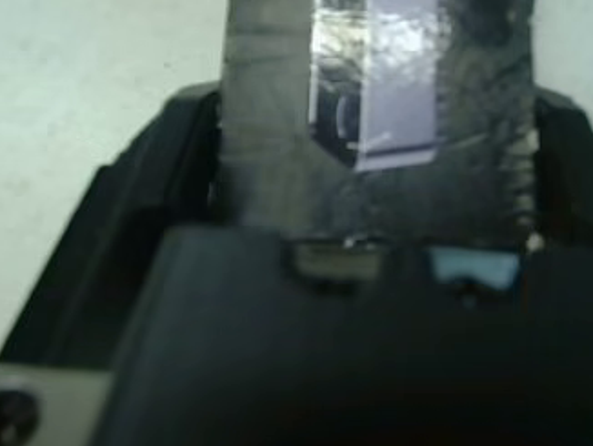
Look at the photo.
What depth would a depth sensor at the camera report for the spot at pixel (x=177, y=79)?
Its depth is about 13.8 centimeters.

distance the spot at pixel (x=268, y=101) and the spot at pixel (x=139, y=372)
The distance is about 5.5 centimeters.

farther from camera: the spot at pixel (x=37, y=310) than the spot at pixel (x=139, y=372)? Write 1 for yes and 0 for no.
1

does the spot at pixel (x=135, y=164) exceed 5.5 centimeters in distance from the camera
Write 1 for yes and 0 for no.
1

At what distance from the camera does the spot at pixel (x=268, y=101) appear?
Somewhere near 9.4 centimeters.

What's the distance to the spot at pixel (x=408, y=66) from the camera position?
About 9.0 centimeters.

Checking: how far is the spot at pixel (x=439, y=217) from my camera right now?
Maybe 8.6 centimeters.

